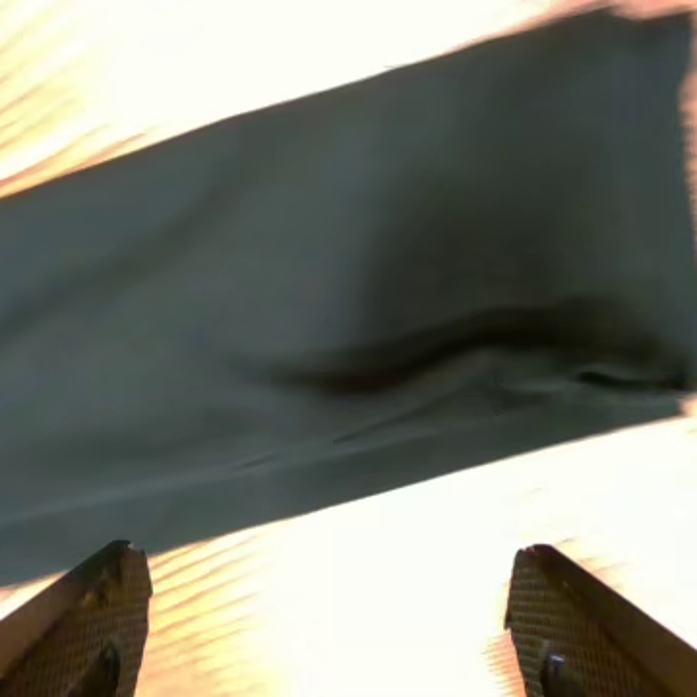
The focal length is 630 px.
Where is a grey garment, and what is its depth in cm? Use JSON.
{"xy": [357, 297], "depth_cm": 23.4}
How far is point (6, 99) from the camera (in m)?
0.224
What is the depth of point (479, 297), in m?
0.228
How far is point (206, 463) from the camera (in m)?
0.272
